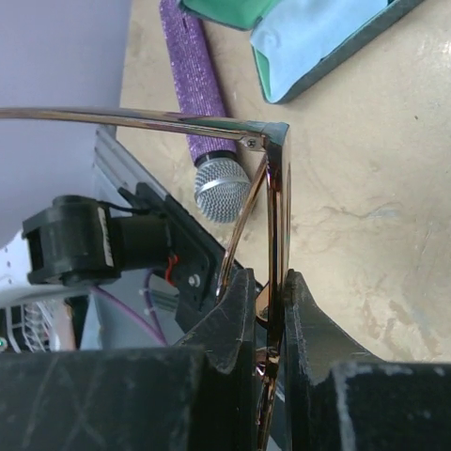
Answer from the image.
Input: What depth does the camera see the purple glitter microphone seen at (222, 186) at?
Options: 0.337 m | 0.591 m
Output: 0.337 m
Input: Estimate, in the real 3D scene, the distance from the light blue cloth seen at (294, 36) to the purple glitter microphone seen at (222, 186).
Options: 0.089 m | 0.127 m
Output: 0.127 m
